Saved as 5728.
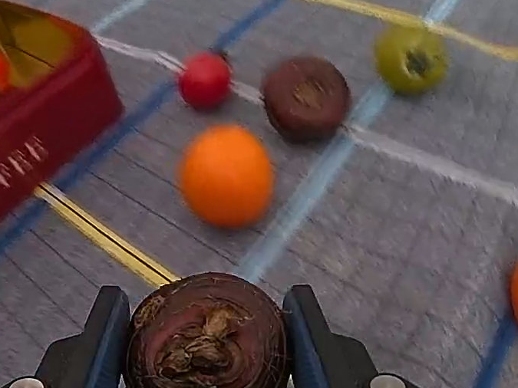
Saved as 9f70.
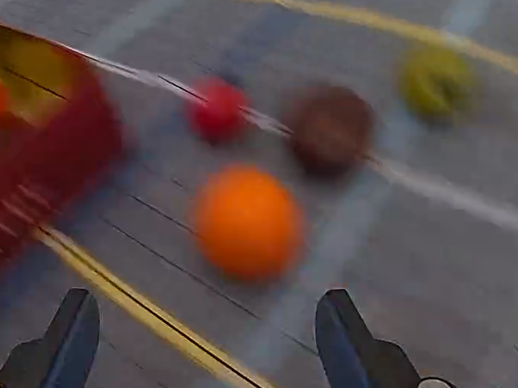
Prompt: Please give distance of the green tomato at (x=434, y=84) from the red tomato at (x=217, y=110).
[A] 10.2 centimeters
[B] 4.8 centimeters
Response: [A]

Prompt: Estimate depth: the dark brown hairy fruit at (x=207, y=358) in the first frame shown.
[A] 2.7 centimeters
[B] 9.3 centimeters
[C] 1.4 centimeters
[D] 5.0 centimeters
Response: [B]

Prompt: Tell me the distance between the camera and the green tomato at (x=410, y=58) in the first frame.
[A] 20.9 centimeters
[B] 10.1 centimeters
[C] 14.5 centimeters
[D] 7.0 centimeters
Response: [A]

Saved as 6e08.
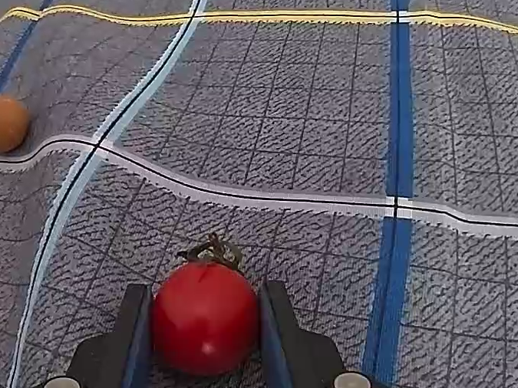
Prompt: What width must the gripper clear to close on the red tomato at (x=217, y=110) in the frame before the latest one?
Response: 2.8 centimeters

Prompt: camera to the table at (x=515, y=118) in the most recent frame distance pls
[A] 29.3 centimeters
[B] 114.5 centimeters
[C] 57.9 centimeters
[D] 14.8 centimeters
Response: [D]

